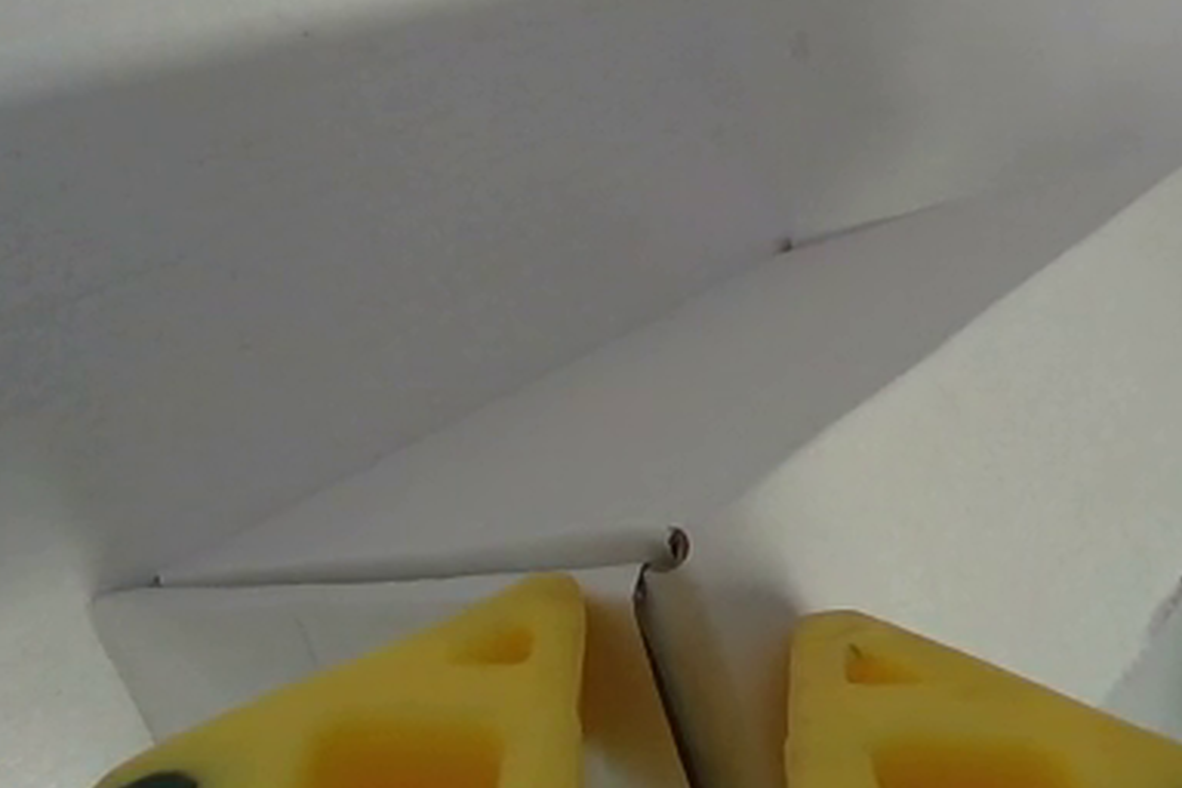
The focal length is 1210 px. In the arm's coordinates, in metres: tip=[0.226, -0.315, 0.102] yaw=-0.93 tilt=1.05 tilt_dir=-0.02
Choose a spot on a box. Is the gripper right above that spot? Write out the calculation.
Box: pixel (1011, 398)
Where the gripper would land: (716, 663)
Offset right in the picture ≈ 0.045 m
Offset up in the picture ≈ 0.025 m
Picture right, in the arm's axes = (cos(yaw), sin(yaw)) = (cos(-0.93), sin(-0.93)) = (0.598, -0.802)
Picture up, in the arm's axes = (-sin(yaw), cos(yaw)) = (0.802, 0.598)
Move = offset right * picture right + offset up * picture up = 0.045 * (0.598, -0.802) + 0.025 * (0.802, 0.598) = (0.047, -0.021) m
Target = tip + move = (0.226, -0.315) + (0.047, -0.021) = (0.273, -0.336) m
Length of the move = sqrt(0.047^2 + (-0.021)^2) = 0.051 m
Lined up (within 0.02 m)? 0.051 >= 0.02, so no
